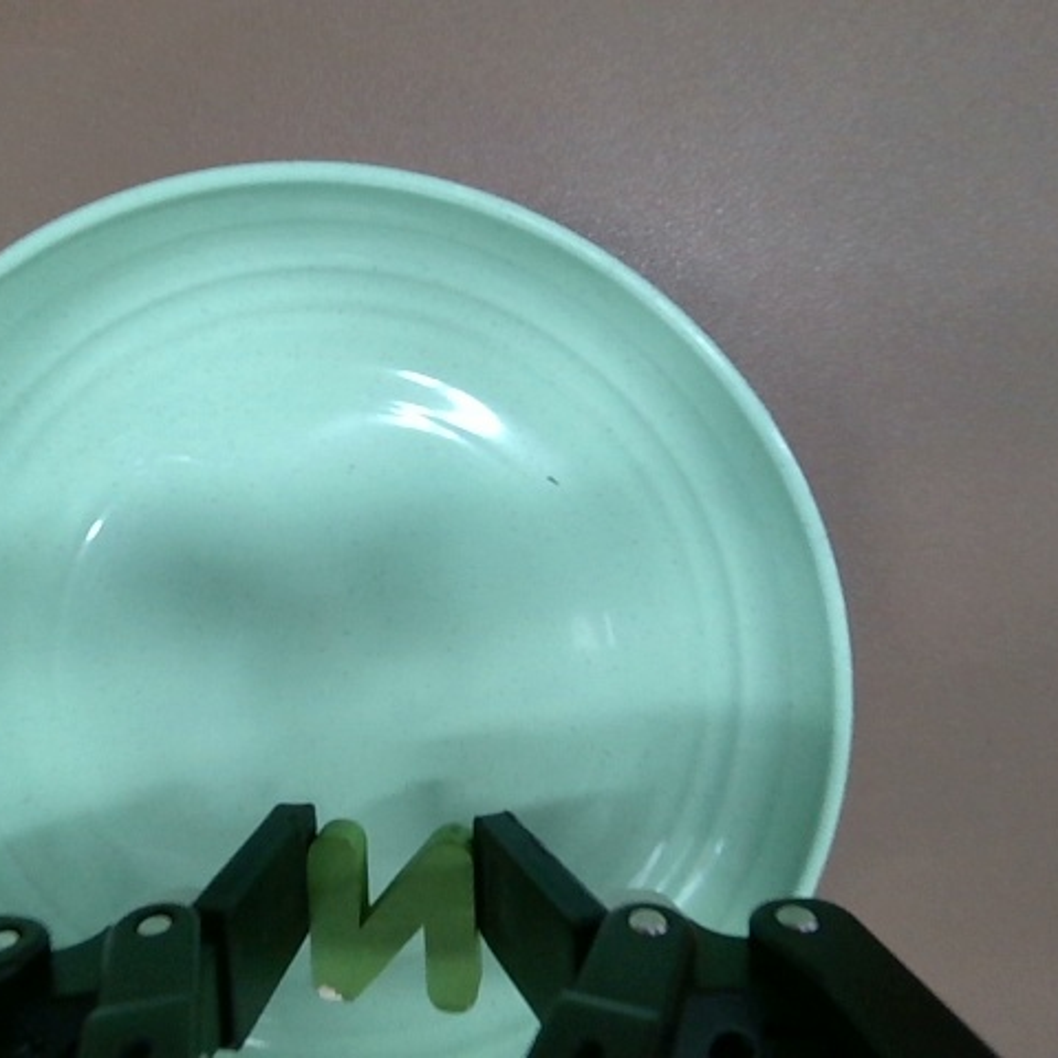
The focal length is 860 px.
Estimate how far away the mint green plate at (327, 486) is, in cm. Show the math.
True span ≈ 12.7 cm
Opposite edges: (286, 164), (320, 811)
Apparent span = sqrt((320 - 286)^2 + (811 - 164)^2) = 648 px
Distance = focal length * true span / apparent span = 860 * 12.7 / 648 = 16.9 cm
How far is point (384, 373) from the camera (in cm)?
17.0
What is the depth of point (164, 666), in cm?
17.8
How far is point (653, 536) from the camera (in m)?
0.171
